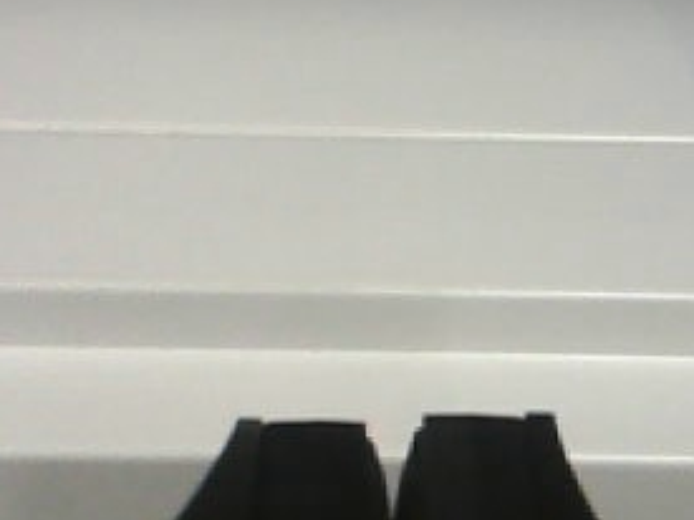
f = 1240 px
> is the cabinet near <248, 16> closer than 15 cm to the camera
no
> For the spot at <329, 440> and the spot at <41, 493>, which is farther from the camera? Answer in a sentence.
That would be the spot at <41, 493>.
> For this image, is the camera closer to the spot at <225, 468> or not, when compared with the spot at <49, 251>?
yes
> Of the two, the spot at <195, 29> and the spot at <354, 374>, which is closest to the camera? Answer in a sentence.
The spot at <354, 374> is nearer the lens.
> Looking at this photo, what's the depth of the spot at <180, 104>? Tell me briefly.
Roughly 24.7 cm from the viewpoint.
